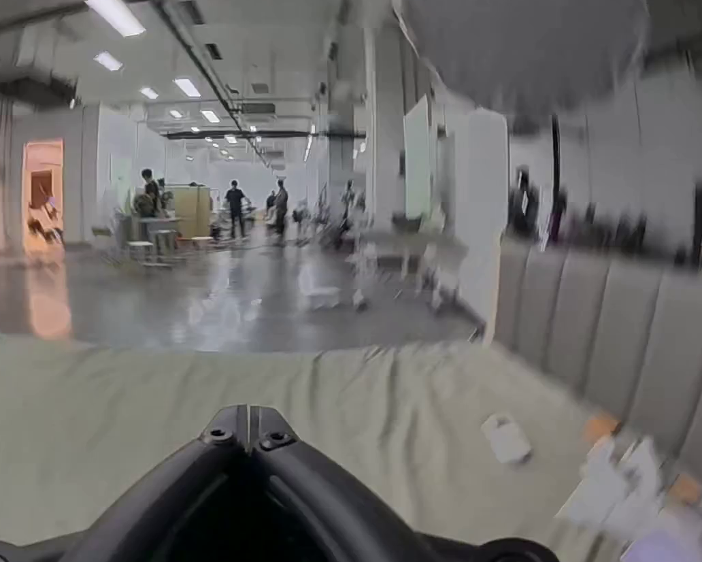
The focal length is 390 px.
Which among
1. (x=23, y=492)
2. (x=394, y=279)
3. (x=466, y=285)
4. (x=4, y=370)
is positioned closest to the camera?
(x=23, y=492)

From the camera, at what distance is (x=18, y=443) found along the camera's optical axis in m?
0.526

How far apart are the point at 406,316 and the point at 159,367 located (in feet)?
8.440

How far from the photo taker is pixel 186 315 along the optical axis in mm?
3333

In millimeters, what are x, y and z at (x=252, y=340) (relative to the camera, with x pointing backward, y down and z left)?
(-2770, 448, 712)

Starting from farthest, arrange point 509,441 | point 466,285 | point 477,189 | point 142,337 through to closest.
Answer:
point 466,285
point 477,189
point 142,337
point 509,441

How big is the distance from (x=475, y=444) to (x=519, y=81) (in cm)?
111.1

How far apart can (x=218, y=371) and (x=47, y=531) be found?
26.45 inches

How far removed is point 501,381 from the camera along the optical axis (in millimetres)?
956

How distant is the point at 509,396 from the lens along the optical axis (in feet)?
2.863

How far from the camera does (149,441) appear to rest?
653 mm

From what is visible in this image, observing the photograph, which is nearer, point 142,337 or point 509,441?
point 509,441

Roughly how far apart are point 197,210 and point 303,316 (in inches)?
154.89

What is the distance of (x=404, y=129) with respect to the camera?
4.526m

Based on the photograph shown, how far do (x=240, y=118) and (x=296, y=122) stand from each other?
1.081 meters

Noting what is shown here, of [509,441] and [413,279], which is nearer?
[509,441]

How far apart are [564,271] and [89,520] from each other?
1111 mm

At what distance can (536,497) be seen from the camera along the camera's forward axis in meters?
0.532

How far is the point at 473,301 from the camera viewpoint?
11.043 feet

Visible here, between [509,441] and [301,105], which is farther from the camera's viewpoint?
[301,105]

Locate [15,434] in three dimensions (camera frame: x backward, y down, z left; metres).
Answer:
(-0.555, 0.353, 0.670)

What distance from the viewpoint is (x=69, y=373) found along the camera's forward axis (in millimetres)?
888

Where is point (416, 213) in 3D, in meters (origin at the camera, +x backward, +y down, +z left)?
(-4.238, -0.722, -0.742)
